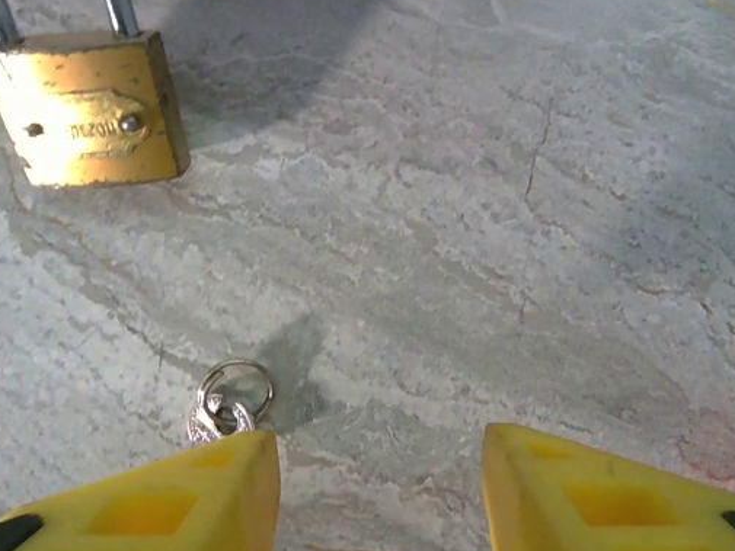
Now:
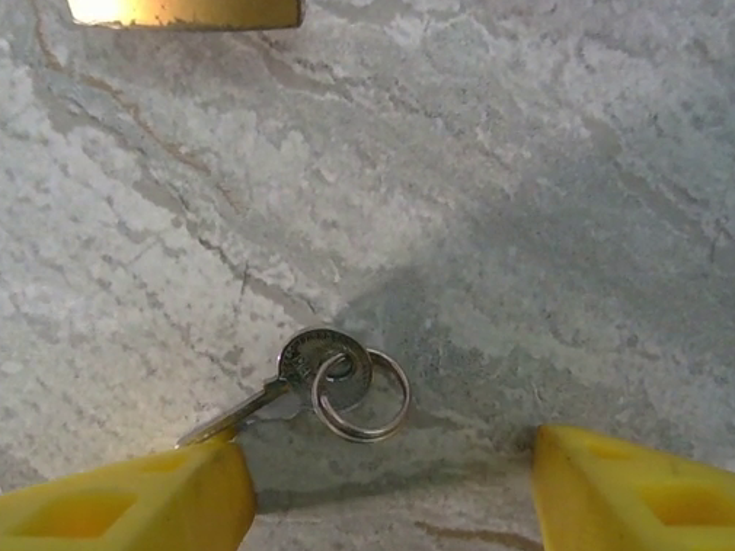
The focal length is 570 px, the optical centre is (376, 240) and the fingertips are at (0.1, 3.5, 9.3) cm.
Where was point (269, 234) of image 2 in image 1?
[178, 320]
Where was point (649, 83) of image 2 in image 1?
[454, 191]
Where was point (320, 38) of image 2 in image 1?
[207, 178]
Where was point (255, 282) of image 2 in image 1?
[169, 357]
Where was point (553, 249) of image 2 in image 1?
[393, 320]
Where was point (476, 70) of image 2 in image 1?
[321, 192]
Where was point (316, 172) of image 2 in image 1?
[209, 273]
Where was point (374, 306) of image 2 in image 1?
[259, 370]
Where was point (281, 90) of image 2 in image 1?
[181, 216]
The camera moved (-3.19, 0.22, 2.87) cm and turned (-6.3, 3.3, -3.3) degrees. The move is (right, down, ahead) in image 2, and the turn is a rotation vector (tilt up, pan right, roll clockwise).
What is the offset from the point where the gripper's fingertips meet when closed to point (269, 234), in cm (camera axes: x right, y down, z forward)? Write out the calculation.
Match in image 1: (178, 320)
Lens distortion: small
Without the rotation = (178, 320) rotated by (6.3, -3.3, 3.3) degrees = (140, 245)
Parallax in x = 140 - 269 = -129 px
Pixels from centre = 140 - 376 = -236 px
Depth = (focal length · move right - pixels from centre · move ahead) / parallax = (570 · (-3.19) - (-236) · 2.87) / (-129) = (-1818.3 - (-677.32)) / (-129) = -1140.98 / (-129) = 8.8 cm
Right of the camera = (x - centre x) · depth / focal length = (269 - 376) · 8.8 / 570 = -1.7 cm
Down from the camera = (y - centre y) · depth / focal length = (234 - 240) · 8.8 / 570 = -0.1 cm
Offset = (right, down, depth) - fingertips = (-1.7, -0.1, 8.8) - (0.1, 3.5, 9.3) = (-1.8, -3.6, -0.5) cm
Between the fingers? no
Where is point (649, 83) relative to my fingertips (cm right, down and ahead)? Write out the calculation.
Match in image 1: (454, 191)
Lens distortion: small
Without the rotation = (454, 191) rotated by (6.3, -3.3, 3.3) degrees = (426, 131)
Parallax in x = 426 - 649 = -223 px
Pixels from centre = 426 - 376 = 50 px
Depth = (focal length · move right - pixels from centre · move ahead) / parallax = (570 · (-3.19) - 50 · 2.87) / (-223) = (-1818.3 - 143.5) / (-223) = -1961.8 / (-223) = 8.8 cm
Right of the camera = (x - centre x) · depth / focal length = (649 - 376) · 8.8 / 570 = 4.2 cm
Down from the camera = (y - centre y) · depth / focal length = (83 - 240) · 8.8 / 570 = -2.4 cm
Offset = (right, down, depth) - fingertips = (4.2, -2.4, 8.8) - (0.1, 3.5, 9.3) = (4.1, -5.9, -0.5) cm
Between the fingers? no
